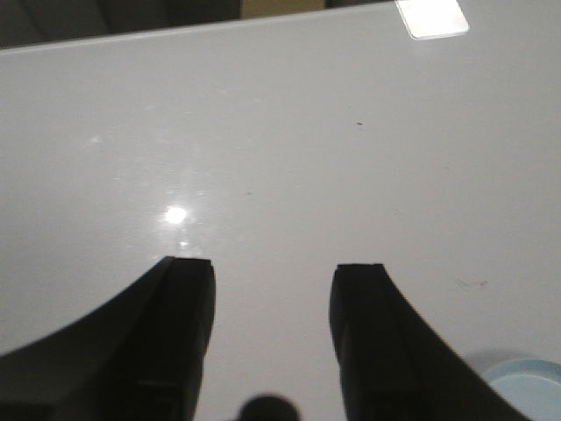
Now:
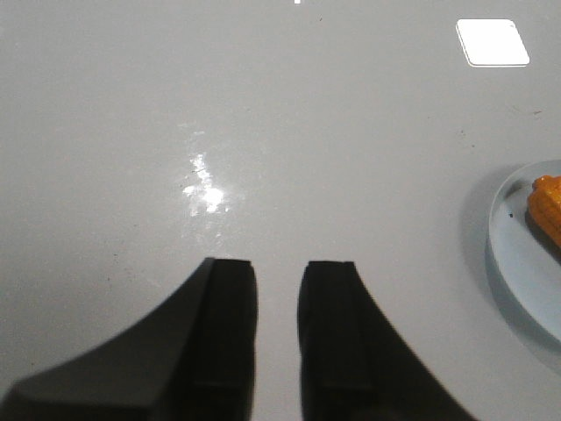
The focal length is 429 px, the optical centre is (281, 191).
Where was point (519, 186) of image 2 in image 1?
hidden
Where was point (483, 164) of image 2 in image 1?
hidden
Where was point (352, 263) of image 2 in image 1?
on the gripper
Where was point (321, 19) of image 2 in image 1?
[246, 192]
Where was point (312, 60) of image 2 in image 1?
[242, 252]
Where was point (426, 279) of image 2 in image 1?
out of view
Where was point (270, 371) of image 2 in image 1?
out of view
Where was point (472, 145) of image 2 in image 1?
hidden
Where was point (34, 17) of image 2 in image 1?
out of view
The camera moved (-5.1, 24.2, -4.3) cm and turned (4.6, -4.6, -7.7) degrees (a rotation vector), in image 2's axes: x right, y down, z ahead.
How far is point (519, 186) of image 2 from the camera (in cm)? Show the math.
In image 1: hidden, so can't triangulate
Estimated depth: about 41.1 cm
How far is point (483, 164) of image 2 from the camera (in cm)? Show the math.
In image 1: hidden, so can't triangulate
Estimated depth: about 42.4 cm
